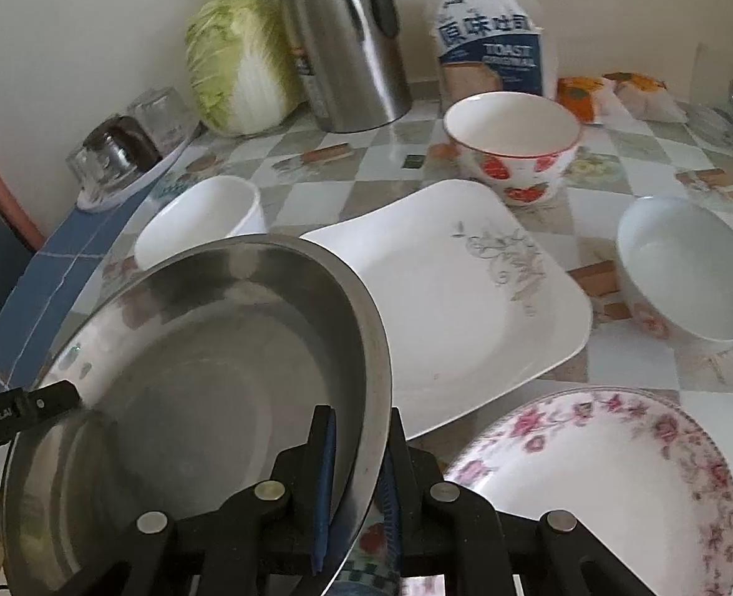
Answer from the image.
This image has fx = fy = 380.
### The spot at [567, 246] and the spot at [617, 502]: which of them is farther from the lens?
The spot at [567, 246].

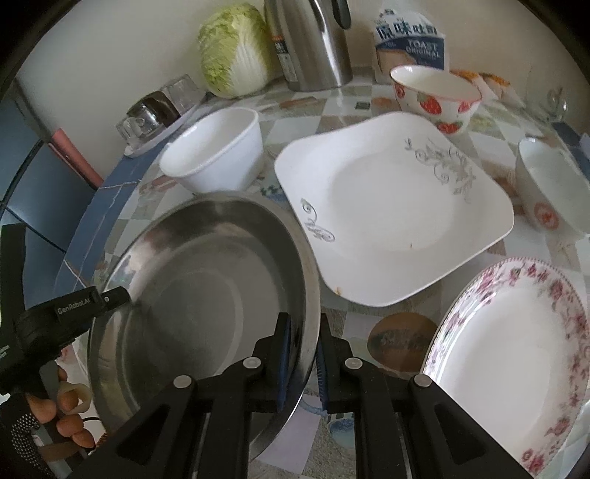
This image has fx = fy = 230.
### The spot at [128, 197] and the spot at [147, 212]: which of them is farther from the lens?
The spot at [128, 197].

